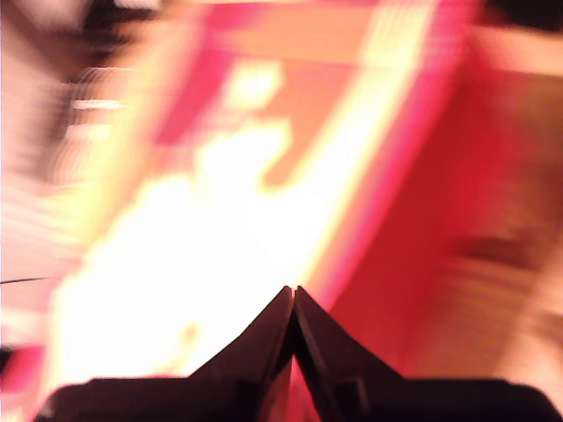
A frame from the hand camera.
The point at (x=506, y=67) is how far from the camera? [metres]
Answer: 0.247
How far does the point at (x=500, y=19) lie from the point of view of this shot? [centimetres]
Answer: 25.9
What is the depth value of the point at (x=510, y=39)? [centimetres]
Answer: 25.2
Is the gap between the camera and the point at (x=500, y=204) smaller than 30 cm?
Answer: yep
